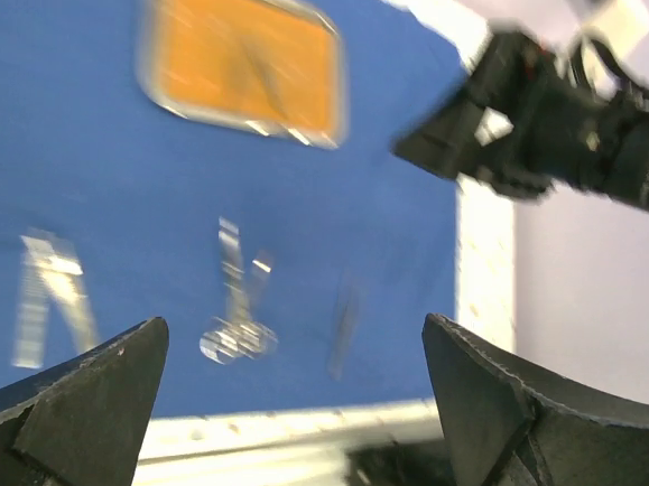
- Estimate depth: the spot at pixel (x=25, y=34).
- About 41.1 cm.
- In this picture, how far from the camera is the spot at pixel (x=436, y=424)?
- 64.8 cm from the camera.
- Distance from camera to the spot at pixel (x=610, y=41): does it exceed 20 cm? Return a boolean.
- true
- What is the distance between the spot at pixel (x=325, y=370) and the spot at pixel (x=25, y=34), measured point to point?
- Somewhere around 47.8 cm.
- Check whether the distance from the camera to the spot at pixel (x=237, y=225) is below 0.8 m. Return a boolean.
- true
